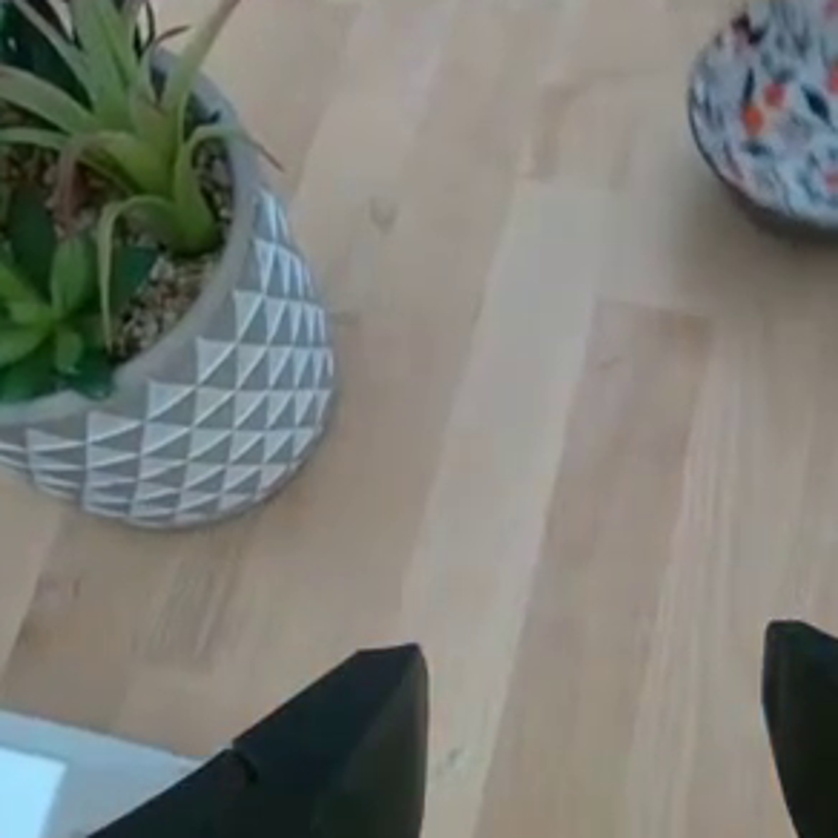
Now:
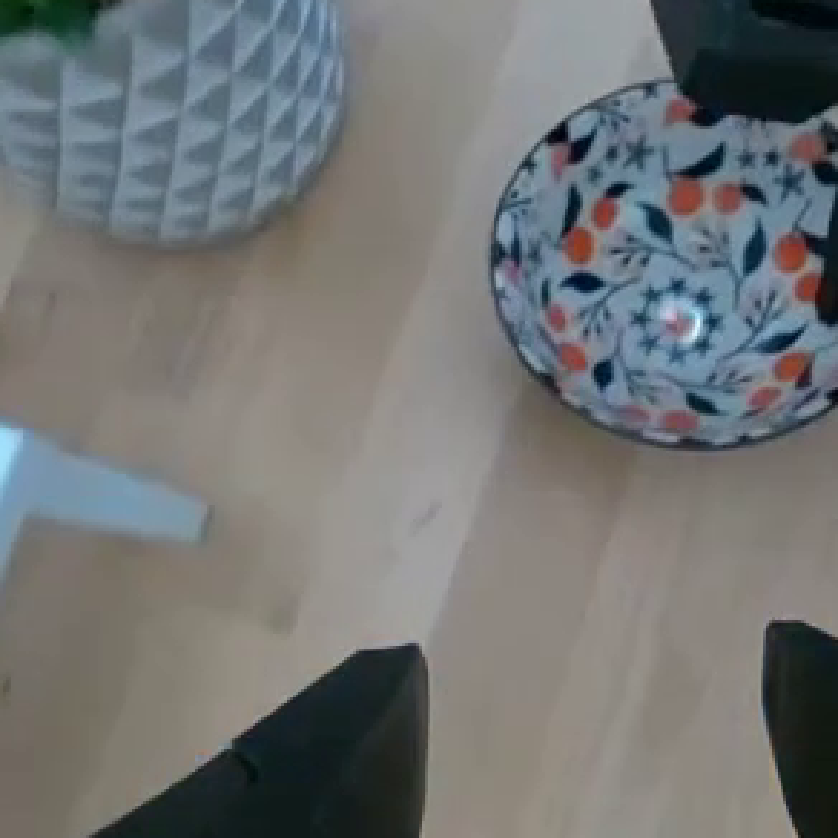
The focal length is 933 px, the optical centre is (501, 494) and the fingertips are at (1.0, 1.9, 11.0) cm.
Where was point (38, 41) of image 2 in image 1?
[67, 398]
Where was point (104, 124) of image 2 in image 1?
[125, 449]
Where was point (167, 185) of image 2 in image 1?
[182, 483]
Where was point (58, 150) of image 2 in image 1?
[84, 472]
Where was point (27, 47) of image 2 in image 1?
[57, 404]
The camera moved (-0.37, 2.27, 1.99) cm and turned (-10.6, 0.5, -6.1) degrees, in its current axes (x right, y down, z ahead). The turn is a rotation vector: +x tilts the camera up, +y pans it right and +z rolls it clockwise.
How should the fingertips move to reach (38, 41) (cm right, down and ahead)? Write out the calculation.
Same point in image 1: (67, 398)
Lens distortion: small
Corrected for the turn = (67, 398) rotated by (10.6, -0.5, 6.1) degrees = (61, 168)
Parallax in y = 168 - 41 = 127 px
Pixels from centre = 168 - 494 = -326 px
Depth = (focal length * move down - pixels from centre * move ahead) / parallax = (933 * 2.27 - (-326) * 1.99) / 127 = (2117.91 - (-648.74)) / 127 = 2766.65 / 127 = 21.8 cm
Right of the camera: about -11.0 cm
Down from the camera: about -10.7 cm
Offset = (right, down, depth) - fingertips = (-11.0, -10.7, 21.8) - (1.0, 1.9, 11.0) = (-12.0, -12.6, 10.8) cm
If I closed now, would that point be between the fingertips? no
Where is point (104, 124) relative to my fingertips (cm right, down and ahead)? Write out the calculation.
Same point in image 1: (125, 449)
Lens distortion: small
Corrected for the turn = (125, 449) rotated by (10.6, -0.5, 6.1) degrees = (120, 230)
Parallax in y = 230 - 124 = 106 px
Pixels from centre = 230 - 494 = -264 px
Depth = (focal length * move down - pixels from centre * move ahead) / parallax = (933 * 2.27 - (-264) * 1.99) / 106 = (2117.91 - (-525.36)) / 106 = 2643.27 / 106 = 24.9 cm
Right of the camera: about -10.7 cm
Down from the camera: about -10.0 cm
Offset = (right, down, depth) - fingertips = (-10.7, -10.0, 24.9) - (1.0, 1.9, 11.0) = (-11.7, -11.9, 13.9) cm
If I closed now, would that point be between the fingertips? no
